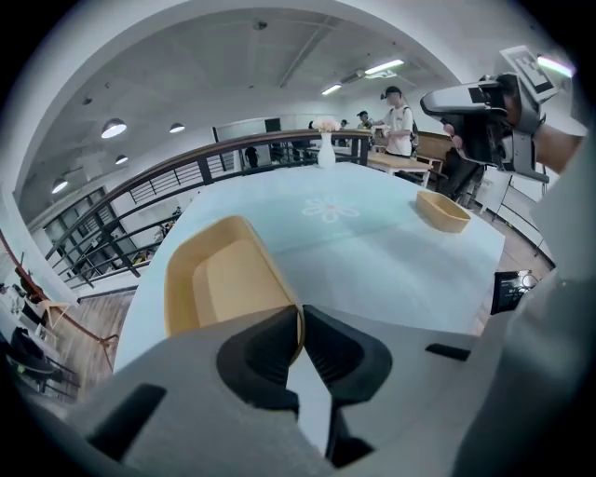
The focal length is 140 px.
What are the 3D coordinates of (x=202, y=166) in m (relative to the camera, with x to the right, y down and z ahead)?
(-0.625, -0.471, 0.769)

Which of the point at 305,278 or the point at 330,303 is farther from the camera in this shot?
the point at 305,278

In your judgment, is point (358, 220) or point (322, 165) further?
point (322, 165)

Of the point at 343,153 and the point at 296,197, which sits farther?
the point at 343,153

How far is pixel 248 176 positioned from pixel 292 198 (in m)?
0.51

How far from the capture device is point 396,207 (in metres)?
0.35

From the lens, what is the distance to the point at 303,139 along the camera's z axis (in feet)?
2.79

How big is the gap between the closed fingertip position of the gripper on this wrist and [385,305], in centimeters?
11.8

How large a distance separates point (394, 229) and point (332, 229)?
0.448ft

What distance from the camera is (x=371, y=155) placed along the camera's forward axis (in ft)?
4.78

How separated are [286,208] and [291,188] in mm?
168

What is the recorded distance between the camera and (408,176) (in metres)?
0.94

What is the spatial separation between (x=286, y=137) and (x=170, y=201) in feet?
21.60

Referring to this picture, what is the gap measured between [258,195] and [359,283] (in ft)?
1.48

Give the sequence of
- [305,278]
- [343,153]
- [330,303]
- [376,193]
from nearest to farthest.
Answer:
1. [330,303]
2. [305,278]
3. [376,193]
4. [343,153]

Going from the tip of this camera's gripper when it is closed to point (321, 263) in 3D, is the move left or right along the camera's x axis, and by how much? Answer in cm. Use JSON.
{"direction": "right", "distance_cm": 3.2}

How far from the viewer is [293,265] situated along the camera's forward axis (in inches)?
8.83

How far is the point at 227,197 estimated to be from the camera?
51.8cm

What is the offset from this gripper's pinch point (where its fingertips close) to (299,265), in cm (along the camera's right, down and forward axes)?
(-0.4, -0.7, 11.3)

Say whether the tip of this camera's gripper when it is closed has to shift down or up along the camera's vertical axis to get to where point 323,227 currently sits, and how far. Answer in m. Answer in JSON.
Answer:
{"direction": "up", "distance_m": 0.074}

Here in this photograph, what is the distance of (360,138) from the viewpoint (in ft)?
3.07

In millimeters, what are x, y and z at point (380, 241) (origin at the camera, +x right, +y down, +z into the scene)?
(158, 8, 244)

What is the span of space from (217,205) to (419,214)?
64.6 cm

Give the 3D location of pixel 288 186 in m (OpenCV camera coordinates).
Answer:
(-0.035, -0.203, 0.542)

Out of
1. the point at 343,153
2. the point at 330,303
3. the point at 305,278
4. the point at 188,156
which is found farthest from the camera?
the point at 343,153

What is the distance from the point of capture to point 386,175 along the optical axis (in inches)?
24.78

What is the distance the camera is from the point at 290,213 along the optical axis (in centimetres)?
36.4
